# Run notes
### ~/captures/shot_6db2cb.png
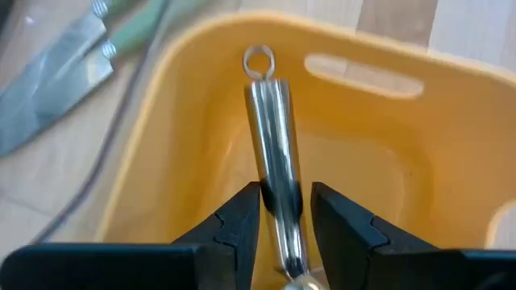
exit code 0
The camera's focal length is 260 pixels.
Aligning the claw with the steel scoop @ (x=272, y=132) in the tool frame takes 0.5 cm left and 2.7 cm up.
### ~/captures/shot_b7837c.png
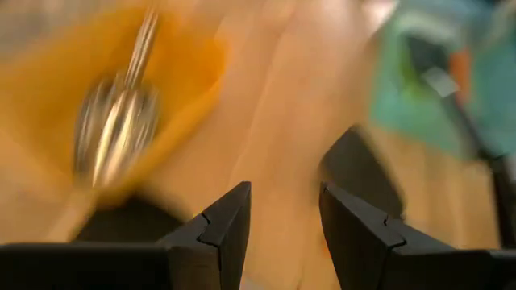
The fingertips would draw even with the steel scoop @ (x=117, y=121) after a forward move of 16.1 cm.
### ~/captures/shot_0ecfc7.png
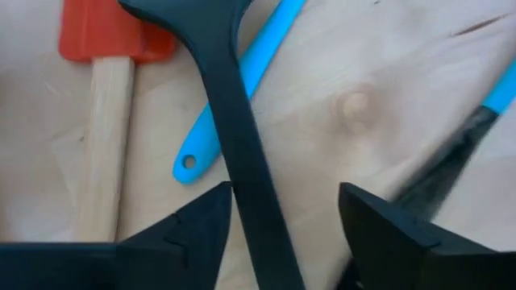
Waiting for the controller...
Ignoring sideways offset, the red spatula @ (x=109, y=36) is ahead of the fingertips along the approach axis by 5.2 cm.
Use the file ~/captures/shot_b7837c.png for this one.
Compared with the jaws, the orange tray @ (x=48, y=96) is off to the left.
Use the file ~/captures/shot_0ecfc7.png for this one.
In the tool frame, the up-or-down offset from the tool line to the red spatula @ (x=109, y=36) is 6.4 cm up.
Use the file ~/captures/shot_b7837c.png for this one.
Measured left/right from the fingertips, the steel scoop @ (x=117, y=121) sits 15.7 cm left.
